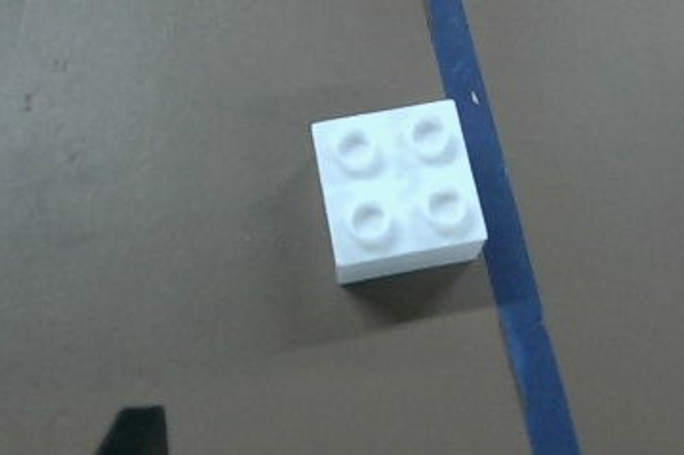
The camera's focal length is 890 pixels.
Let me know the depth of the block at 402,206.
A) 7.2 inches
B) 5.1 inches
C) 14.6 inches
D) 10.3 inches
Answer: A)
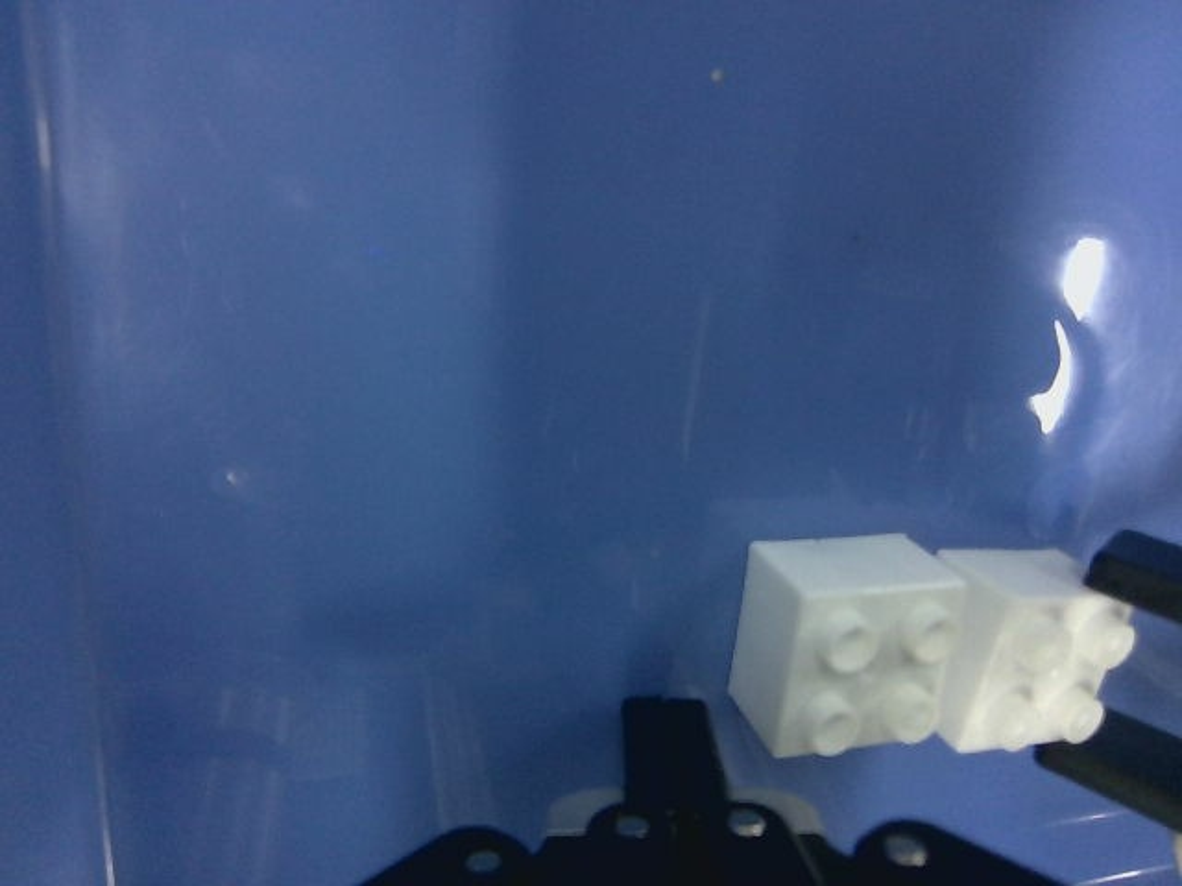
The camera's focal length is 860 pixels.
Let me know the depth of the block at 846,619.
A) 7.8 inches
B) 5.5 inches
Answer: B)
